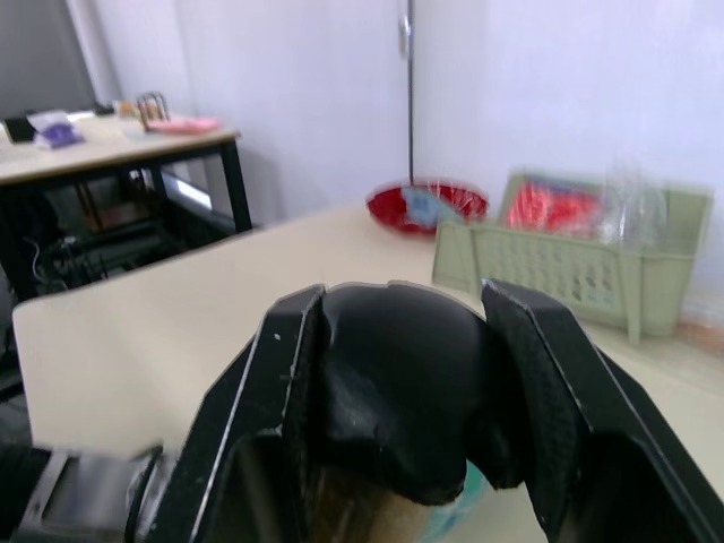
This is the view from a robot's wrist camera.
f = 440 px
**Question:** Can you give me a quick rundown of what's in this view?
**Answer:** Black gripper jaws fill the lower foreground, with a pale tabletop behind them. A green basket with red and clear plastic items and a red dish with something light blue in it sit toward the back. Another table with assorted items on it is at the upper left, against a light wall.

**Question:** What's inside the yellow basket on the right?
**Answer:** The basket is actually pale green, and it holds something red and some clear plastic.

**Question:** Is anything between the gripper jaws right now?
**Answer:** Yes, there's a rounded, glossy black object between the jaws.

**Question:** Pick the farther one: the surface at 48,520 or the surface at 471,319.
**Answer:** The surface at 48,520.

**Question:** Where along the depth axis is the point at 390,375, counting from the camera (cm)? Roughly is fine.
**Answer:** 7 centimeters.

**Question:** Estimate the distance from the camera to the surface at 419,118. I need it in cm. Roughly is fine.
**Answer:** 105 centimeters.

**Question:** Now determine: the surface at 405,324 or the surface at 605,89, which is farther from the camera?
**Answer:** The surface at 605,89.

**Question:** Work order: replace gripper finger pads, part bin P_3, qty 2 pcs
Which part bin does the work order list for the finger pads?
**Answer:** The work order lists part bin P_3.

